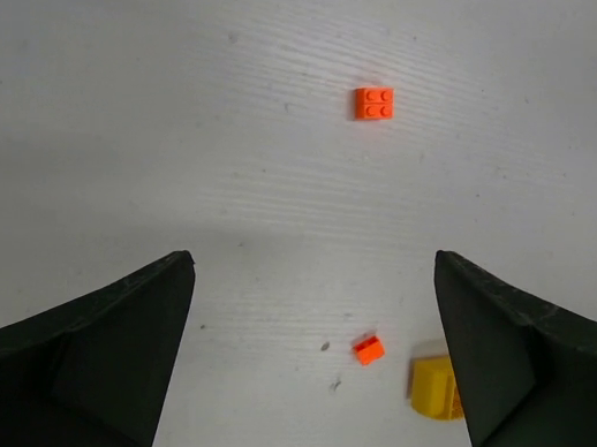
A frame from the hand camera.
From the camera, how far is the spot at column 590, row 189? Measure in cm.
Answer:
Maybe 28.0 cm.
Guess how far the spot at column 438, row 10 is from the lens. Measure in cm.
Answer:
23.2 cm, roughly.
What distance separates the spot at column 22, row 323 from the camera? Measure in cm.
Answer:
The camera is 9.3 cm from the spot at column 22, row 323.
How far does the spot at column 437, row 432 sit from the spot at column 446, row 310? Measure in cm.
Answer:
Just about 20.2 cm.
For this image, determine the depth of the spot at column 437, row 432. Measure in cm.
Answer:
29.4 cm from the camera.
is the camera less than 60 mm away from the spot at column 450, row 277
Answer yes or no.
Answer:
no
